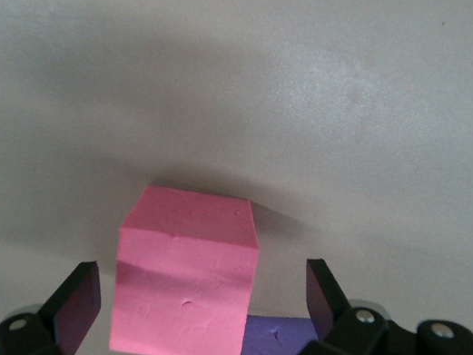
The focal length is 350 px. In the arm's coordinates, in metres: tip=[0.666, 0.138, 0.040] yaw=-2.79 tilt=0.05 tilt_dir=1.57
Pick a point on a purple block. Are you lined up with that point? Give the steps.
Purple block: at (270, 336)
Where the gripper would land: (203, 266)
Error right in the picture ≈ 0.036 m
Error up in the picture ≈ -0.065 m
Picture right, in the arm's axes = (cos(yaw), sin(yaw)) = (cos(-2.79), sin(-2.79)) = (-0.939, -0.344)
Picture up, in the arm's axes = (-sin(yaw), cos(yaw)) = (0.344, -0.939)
Move = error right × picture right + error up × picture up = 0.036 × (-0.939, -0.344) + (-0.065) × (0.344, -0.939) = (-0.056, 0.049) m
New position = tip + move = (0.666, 0.138) + (-0.056, 0.049) = (0.610, 0.187) m
Distance to move = √((-0.056)² + 0.049²) = 0.074 m
Lined up (within 0.02 m)? 0.074 ≥ 0.02, so no
